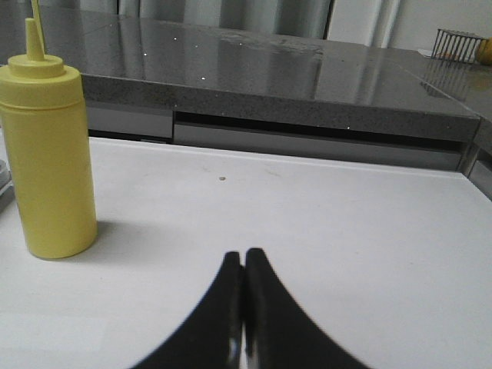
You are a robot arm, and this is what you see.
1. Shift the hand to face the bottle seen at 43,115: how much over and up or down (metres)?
0.150 left; 0.014 up
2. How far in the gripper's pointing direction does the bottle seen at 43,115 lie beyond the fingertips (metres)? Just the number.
0.176
